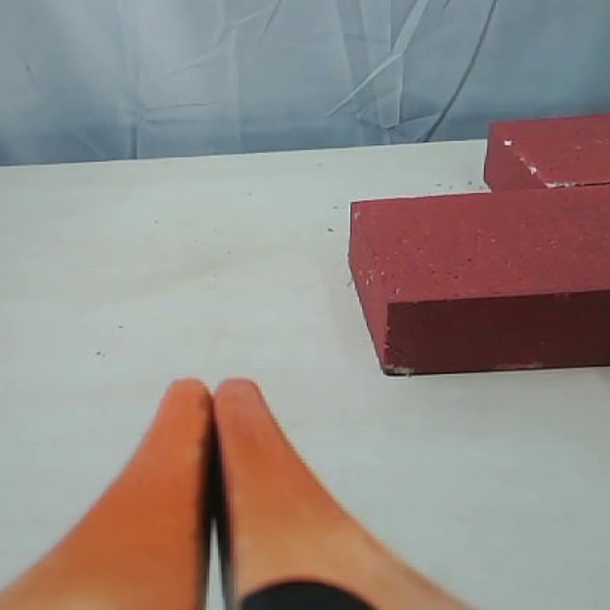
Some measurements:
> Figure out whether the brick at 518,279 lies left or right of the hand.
Right.
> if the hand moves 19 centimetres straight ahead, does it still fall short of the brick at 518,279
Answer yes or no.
Yes.
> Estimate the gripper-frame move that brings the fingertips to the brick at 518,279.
Right 16.6 centimetres, down 8.4 centimetres and forward 25.9 centimetres.
